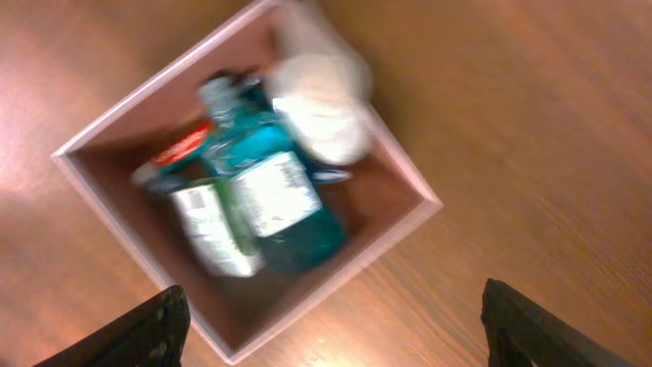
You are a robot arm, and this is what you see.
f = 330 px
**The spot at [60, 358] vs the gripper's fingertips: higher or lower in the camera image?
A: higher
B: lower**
B

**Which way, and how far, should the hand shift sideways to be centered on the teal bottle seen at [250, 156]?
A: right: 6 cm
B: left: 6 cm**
B

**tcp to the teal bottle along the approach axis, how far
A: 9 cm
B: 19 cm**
B

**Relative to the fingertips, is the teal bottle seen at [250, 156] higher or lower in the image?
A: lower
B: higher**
B

